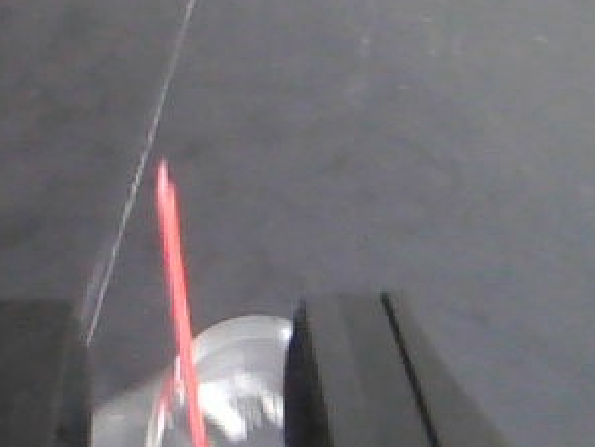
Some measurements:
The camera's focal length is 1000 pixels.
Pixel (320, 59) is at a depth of 361 mm.
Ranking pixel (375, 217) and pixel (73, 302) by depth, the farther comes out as pixel (375, 217).
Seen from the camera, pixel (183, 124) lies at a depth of 321 mm.
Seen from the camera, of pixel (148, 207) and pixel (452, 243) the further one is pixel (452, 243).
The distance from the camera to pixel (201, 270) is 307 mm.
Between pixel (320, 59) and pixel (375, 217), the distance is 61 mm.
